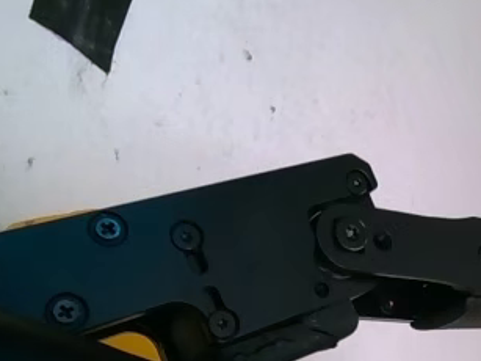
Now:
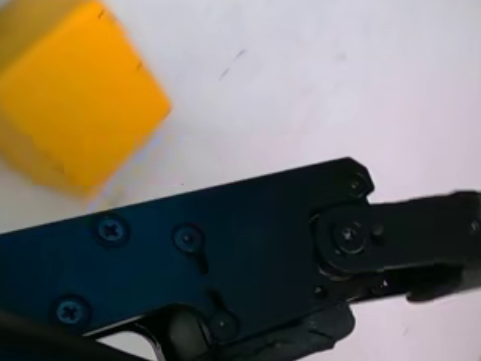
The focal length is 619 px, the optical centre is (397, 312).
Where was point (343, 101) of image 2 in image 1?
hidden
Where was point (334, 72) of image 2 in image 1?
hidden
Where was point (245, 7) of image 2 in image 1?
[235, 148]
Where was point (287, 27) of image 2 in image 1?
[280, 152]
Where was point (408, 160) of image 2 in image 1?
hidden
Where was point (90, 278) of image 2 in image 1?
on the gripper
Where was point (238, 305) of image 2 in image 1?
on the gripper
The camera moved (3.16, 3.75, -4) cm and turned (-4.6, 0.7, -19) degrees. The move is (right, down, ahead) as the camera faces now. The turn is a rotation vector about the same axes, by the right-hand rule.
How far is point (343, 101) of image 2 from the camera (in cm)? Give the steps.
Same point in image 1: hidden, so can't triangulate
Estimated depth ~ 38.9 cm
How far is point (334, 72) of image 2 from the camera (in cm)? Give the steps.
Same point in image 1: hidden, so can't triangulate
Estimated depth ~ 37.3 cm
